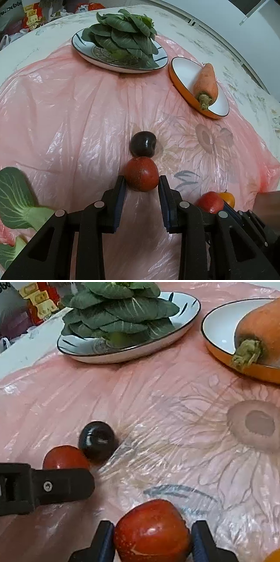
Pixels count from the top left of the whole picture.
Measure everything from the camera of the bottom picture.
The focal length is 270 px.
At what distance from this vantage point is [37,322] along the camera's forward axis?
1.493 m

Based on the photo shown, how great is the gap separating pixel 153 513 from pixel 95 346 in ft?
0.829

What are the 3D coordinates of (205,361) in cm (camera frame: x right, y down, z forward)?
(6.2, -5.9, 24.7)

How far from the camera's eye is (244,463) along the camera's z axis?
0.520 ft

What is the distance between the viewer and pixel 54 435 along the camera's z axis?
21.9 cm

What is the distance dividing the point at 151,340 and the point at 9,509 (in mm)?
239

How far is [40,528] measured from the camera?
162 millimetres

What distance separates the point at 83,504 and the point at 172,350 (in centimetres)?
18.1

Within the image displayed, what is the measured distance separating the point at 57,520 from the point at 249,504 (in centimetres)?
12.2

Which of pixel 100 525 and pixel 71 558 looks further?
pixel 100 525

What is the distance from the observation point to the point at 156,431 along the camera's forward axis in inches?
7.74

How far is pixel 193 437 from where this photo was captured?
0.184m

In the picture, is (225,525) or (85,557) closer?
(85,557)

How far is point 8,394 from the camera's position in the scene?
288 millimetres

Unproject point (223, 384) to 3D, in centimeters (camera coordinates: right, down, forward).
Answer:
(7.0, -3.3, 21.8)

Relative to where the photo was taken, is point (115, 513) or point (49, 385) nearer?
point (115, 513)

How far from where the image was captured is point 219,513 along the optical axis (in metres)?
0.141

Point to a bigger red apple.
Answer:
(152, 544)
